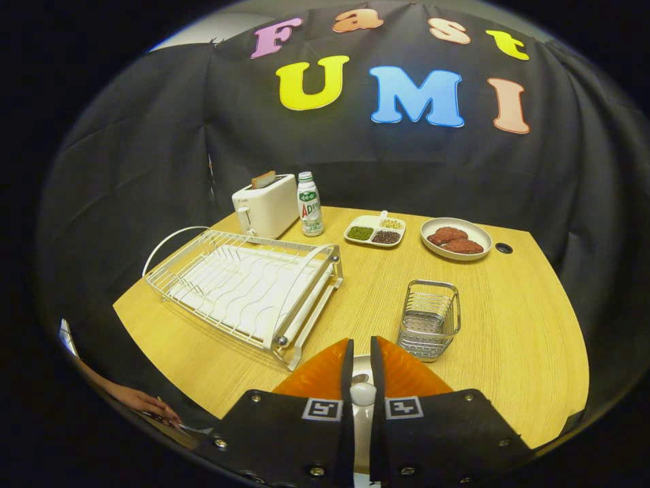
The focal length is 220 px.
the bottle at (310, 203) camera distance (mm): 575
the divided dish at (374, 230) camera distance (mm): 613
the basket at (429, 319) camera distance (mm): 313
